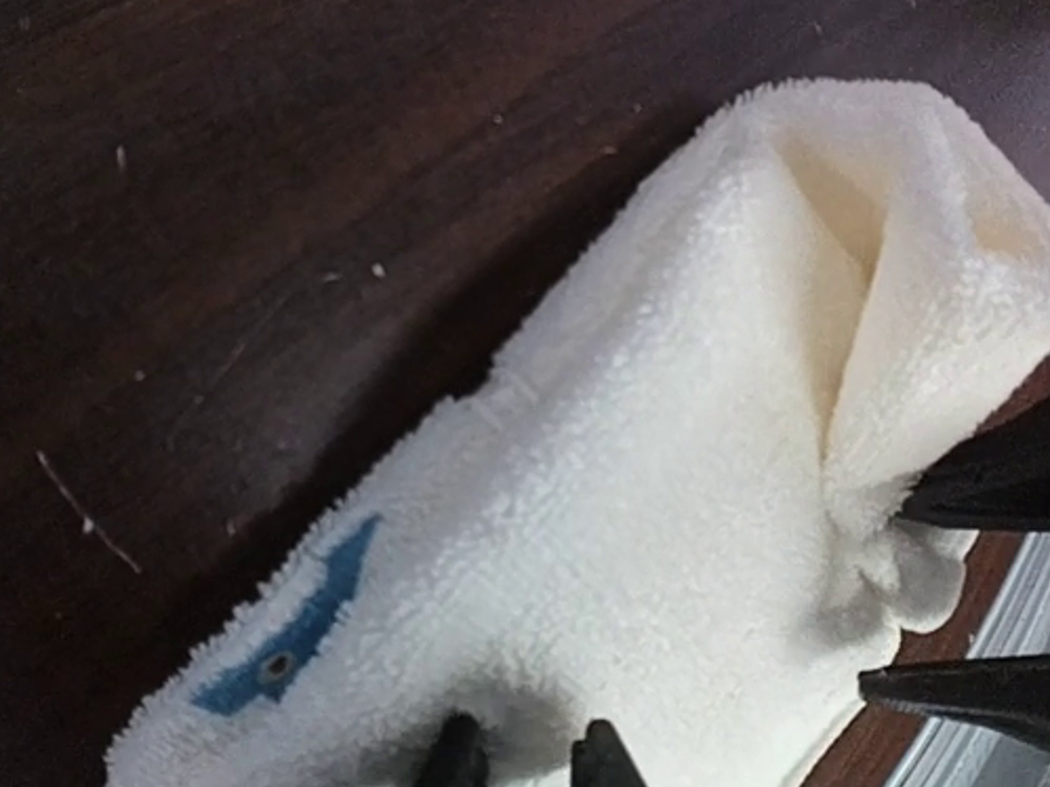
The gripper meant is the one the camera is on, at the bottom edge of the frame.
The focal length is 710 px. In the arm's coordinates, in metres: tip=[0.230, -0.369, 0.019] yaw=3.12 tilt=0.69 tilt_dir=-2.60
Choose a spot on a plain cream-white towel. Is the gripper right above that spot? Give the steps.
Plain cream-white towel: pixel (674, 554)
Spot straight below the gripper: (526, 747)
Gap right in the picture ≈ 0.026 m
Gap up in the picture ≈ 0.025 m
Picture right, in the arm's axes = (cos(yaw), sin(yaw)) = (cos(3.12), sin(3.12)) = (-1.000, 0.022)
Picture up, in the arm's axes = (-sin(yaw), cos(yaw)) = (-0.022, -1.000)
Move = gap right × picture right + gap up × picture up = 0.026 × (-1.000, 0.022) + 0.025 × (-0.022, -1.000) = (-0.027, -0.024) m
New position = tip + move = (0.230, -0.369) + (-0.027, -0.024) = (0.203, -0.393) m
Length of the move = √((-0.027)² + (-0.024)²) = 0.036 m
Lined up (within 0.02 m)? 0.036 ≥ 0.02, so no
